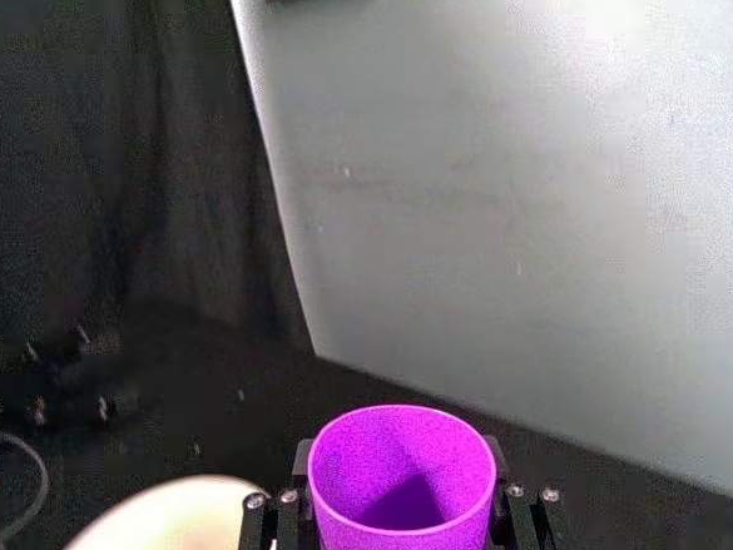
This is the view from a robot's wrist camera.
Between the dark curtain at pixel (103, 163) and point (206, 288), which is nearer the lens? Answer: dark curtain at pixel (103, 163)
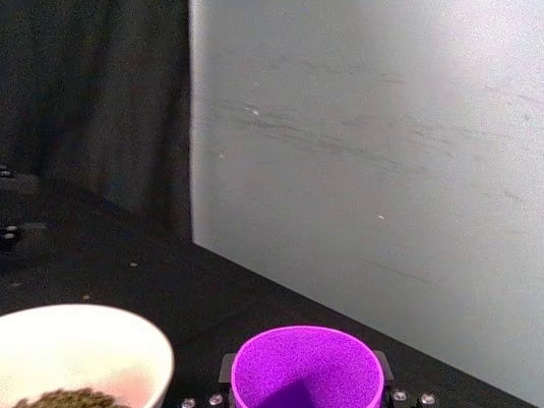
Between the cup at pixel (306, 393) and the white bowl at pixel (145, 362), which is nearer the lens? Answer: cup
